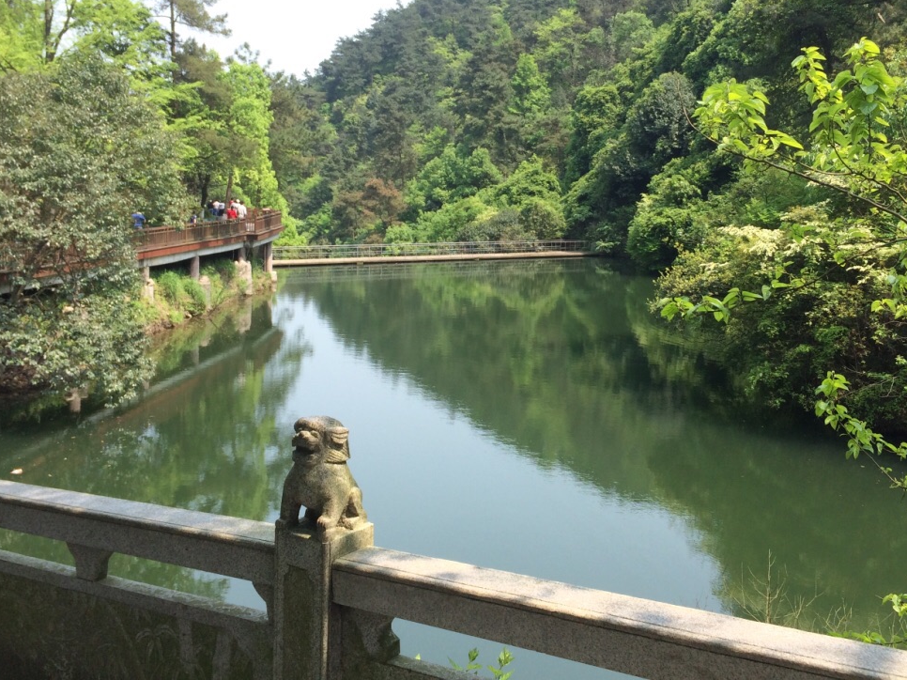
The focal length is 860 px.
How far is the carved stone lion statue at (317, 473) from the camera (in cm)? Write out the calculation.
Opposite edges: (322, 416), (322, 530)
Physical size ≈ 35.2 cm
Apparent size = 530 − 416 = 114 px
Distance = focal length × physical size ÷ apparent size = 860 × 35.2 ÷ 114 = 265.5 cm
